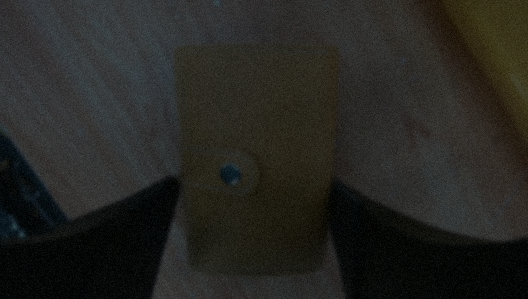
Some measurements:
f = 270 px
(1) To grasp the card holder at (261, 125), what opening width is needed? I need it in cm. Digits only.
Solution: 6.7
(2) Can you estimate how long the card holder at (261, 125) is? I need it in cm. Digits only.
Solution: 10.3
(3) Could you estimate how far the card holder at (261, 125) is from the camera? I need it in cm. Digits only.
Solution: 11.1
